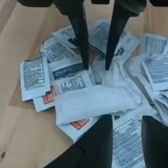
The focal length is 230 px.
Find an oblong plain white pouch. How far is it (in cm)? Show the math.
Position in the image: (94, 104)
Opposite edges: (55, 109), (129, 94)
Size in pixels = √((129 - 55)² + (109 - 94)²) = 76 px
Real size ≈ 7.8 cm
Distance from the camera = focal length · real size / size in pixels = 230 · 7.8 / 76 = 23.6 cm
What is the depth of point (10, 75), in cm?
24.8
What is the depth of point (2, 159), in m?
0.202
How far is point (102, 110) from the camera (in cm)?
23.2
